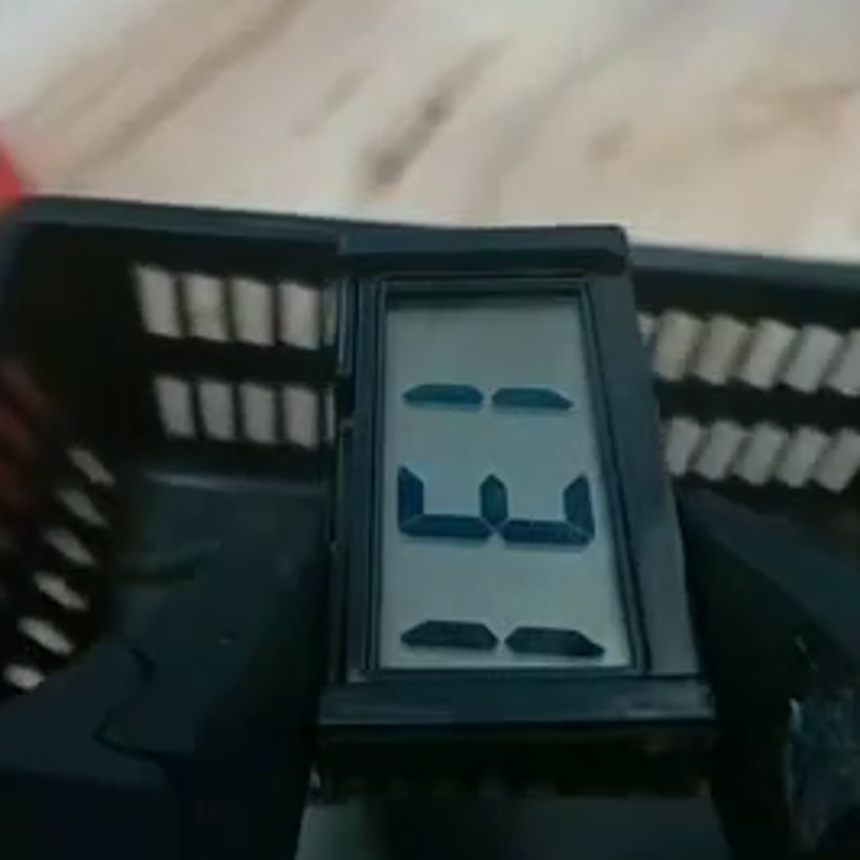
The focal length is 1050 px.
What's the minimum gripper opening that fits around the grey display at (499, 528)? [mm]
22 mm
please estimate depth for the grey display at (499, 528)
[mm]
98 mm
